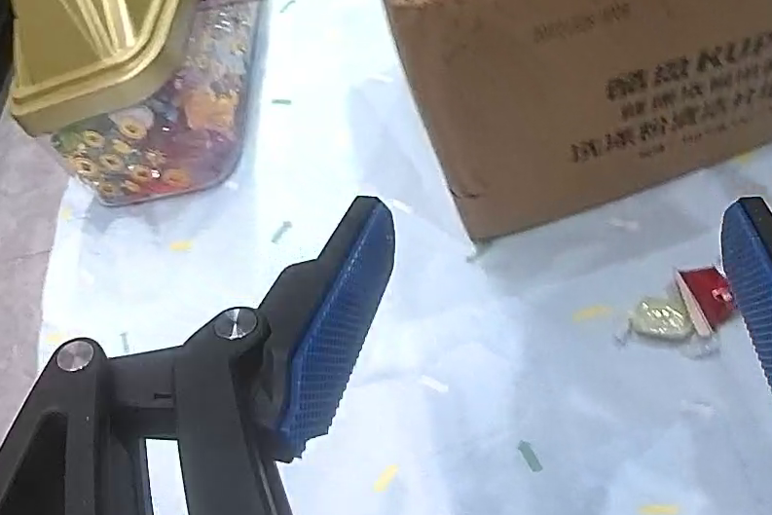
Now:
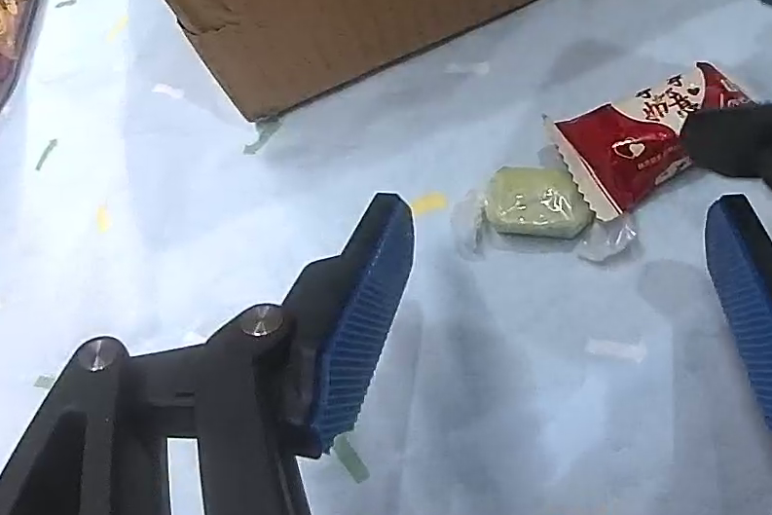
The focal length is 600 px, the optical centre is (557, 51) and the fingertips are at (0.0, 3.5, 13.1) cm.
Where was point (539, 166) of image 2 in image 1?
[666, 296]
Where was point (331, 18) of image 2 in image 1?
[545, 190]
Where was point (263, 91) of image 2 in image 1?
[487, 227]
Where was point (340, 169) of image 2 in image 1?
[536, 283]
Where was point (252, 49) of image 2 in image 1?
[491, 205]
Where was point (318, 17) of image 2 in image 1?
[539, 191]
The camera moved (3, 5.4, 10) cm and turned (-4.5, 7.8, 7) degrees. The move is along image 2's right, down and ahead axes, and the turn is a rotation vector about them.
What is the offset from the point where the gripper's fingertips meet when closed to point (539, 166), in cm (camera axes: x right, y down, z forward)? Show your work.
Match in image 1: (666, 296)
Lens distortion: too large to triangulate
Estimated depth ~ 16.5 cm
Right of the camera = (x - centre x) * depth / focal length = (539 - 557) * 16.5 / 600 = -0.5 cm
Down from the camera = (y - centre y) * depth / focal length = (166 - 51) * 16.5 / 600 = 3.2 cm
Offset = (right, down, depth) - fingertips = (-0.5, 3.2, 16.5) - (0.0, 3.5, 13.1) = (-0.5, -0.3, 3.4) cm
If I closed now, would that point be between the fingertips? no
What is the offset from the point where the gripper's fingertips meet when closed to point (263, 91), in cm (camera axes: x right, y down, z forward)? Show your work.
Match in image 1: (487, 227)
Lens distortion: too large to triangulate
Estimated depth ~ 16.6 cm
Right of the camera ~ -8.9 cm
Down from the camera ~ 1.2 cm
Offset = (right, down, depth) - fingertips = (-8.9, 1.2, 16.6) - (0.0, 3.5, 13.1) = (-8.9, -2.3, 3.5) cm
If I closed now, would that point be between the fingertips? no
